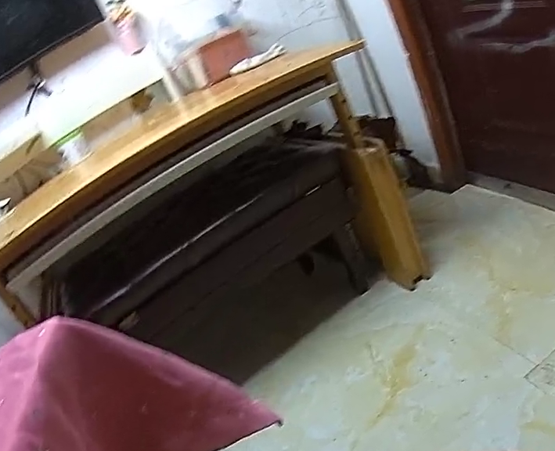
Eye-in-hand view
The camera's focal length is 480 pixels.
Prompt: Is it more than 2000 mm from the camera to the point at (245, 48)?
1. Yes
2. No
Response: 2

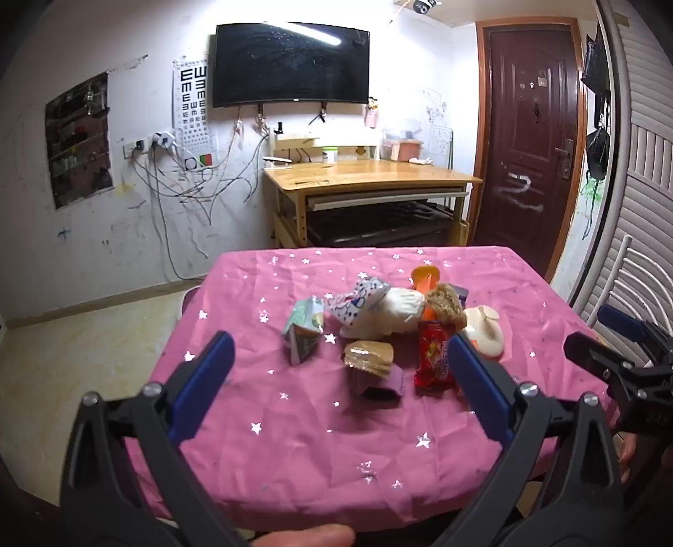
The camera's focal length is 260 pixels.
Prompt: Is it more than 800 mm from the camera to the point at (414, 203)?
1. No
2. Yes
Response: 2

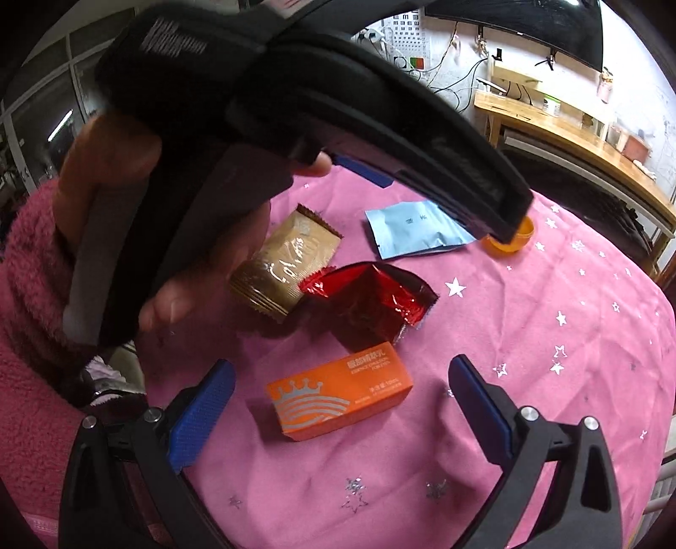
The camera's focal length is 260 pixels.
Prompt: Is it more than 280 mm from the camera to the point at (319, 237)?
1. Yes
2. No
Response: 2

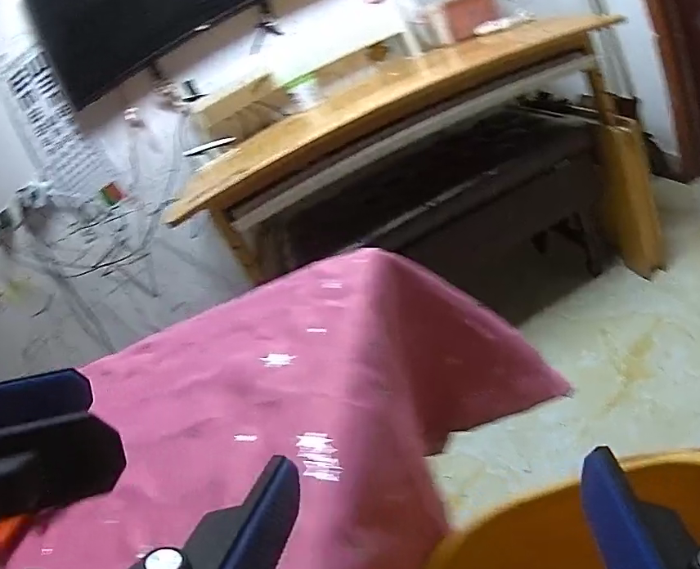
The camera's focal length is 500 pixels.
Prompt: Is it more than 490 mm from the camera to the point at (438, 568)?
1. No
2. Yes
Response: 1

